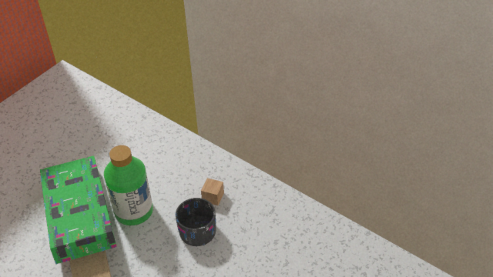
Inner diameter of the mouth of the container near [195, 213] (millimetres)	54
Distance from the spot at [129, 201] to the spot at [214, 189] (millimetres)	132
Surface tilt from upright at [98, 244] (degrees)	10
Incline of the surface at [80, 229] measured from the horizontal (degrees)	10
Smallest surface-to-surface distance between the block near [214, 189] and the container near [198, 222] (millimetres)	26
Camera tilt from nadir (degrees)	44
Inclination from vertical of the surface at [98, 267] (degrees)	90
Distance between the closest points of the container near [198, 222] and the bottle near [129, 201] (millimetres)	50
